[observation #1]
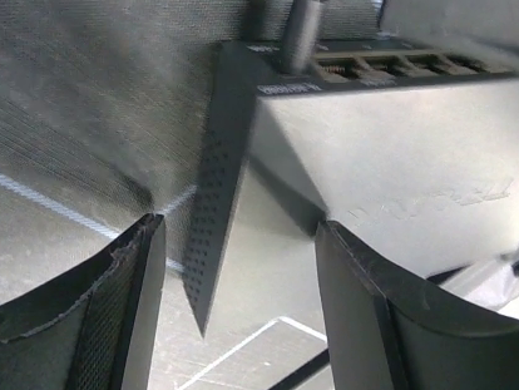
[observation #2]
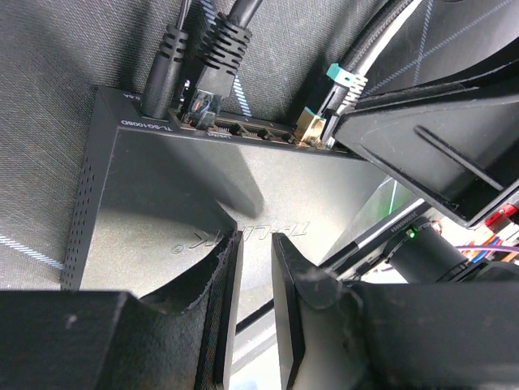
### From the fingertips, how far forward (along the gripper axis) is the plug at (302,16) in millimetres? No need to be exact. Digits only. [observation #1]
13

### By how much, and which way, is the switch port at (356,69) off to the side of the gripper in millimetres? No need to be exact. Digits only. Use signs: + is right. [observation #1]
+30

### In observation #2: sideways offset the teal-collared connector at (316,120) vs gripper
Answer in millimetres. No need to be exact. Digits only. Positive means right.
+27

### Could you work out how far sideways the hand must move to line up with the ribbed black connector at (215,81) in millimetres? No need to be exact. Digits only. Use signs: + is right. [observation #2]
-10

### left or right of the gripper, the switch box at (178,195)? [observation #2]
left

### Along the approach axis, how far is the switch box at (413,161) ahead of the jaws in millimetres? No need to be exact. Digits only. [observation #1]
11

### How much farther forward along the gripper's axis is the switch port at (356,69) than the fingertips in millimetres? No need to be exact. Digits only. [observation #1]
16

